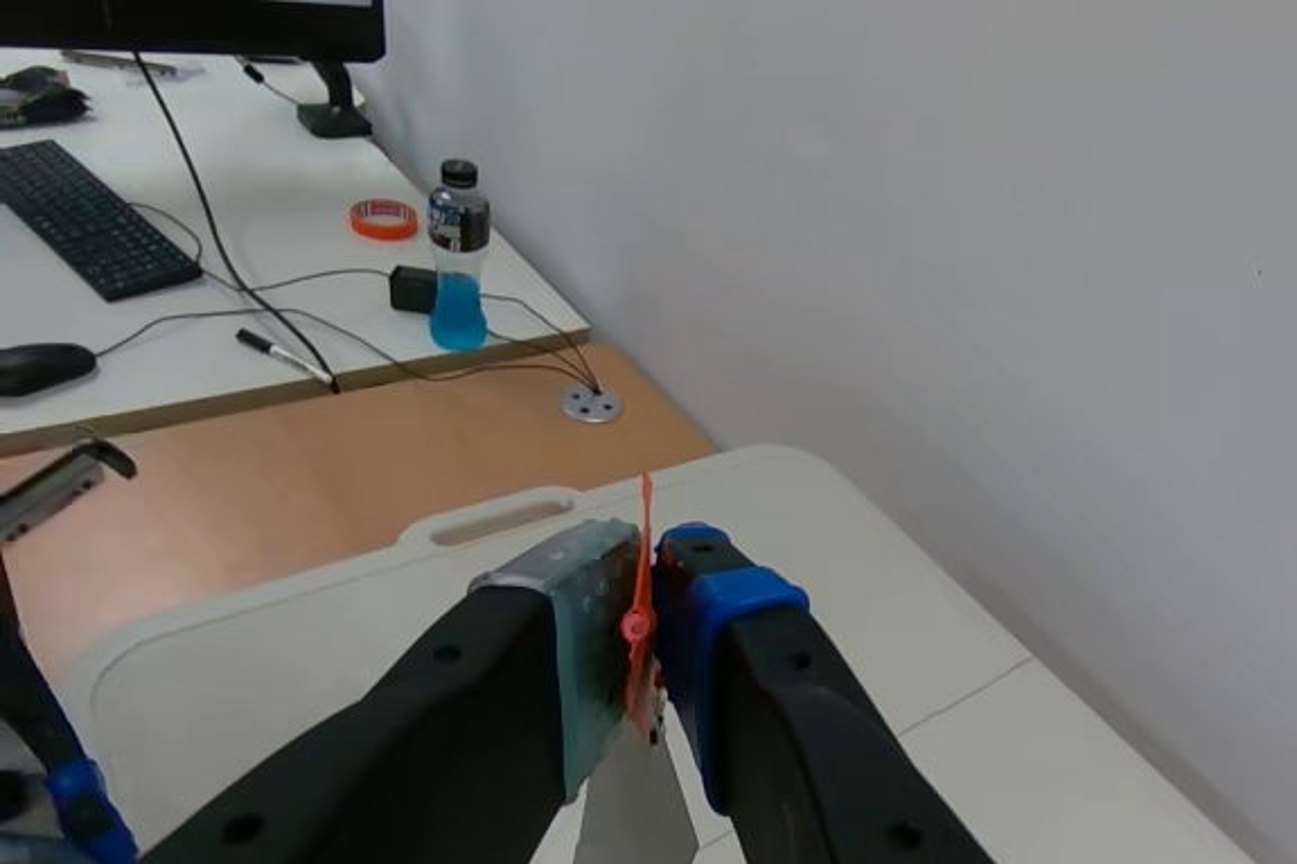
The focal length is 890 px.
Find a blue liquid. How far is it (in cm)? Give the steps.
Location: (459, 321)
Edges: (459, 274), (459, 348)
Size in the image = 348 - 274 = 74 px
Real size: about 8.9 cm
Depth = focal length * real size / size in the image = 890 * 8.9 / 74 = 107.0 cm
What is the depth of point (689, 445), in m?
1.062
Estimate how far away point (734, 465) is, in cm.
70.9
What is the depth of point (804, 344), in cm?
89.9
